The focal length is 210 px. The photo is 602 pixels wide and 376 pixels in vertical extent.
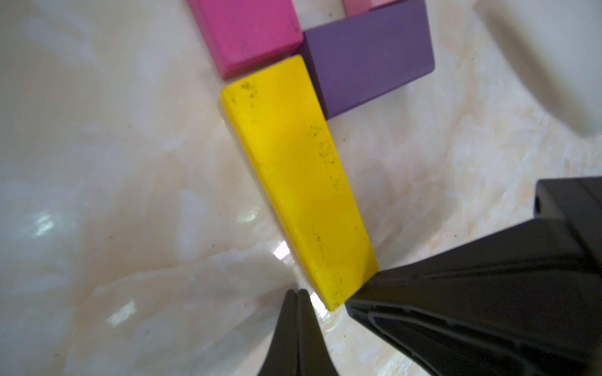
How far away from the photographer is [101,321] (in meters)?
0.07

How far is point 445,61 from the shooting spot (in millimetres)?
118

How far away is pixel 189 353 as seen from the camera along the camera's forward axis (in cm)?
8.3

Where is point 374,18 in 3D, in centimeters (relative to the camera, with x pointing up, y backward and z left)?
(6.1, -8.2, -3.0)

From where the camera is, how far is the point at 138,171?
2.74 inches

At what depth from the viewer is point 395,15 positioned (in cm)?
8.6

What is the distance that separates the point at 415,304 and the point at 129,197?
0.341 feet

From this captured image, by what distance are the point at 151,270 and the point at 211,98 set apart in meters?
0.06

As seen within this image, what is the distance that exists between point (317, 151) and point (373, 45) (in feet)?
0.15

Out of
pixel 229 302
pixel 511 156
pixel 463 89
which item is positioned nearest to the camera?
pixel 229 302

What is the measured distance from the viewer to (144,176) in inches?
2.77

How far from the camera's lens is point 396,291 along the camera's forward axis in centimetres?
8.3

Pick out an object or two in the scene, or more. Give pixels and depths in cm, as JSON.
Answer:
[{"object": "long yellow block", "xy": [299, 182], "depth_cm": 7.6}, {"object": "magenta block", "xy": [247, 33], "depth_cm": 6.4}, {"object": "purple block", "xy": [368, 54], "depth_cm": 8.3}]

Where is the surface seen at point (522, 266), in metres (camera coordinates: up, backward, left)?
(-0.024, -0.065, -0.069)

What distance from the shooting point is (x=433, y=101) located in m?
0.12

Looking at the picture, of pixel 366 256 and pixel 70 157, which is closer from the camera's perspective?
pixel 70 157

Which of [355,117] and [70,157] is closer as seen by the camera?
[70,157]

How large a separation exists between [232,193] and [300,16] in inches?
2.86
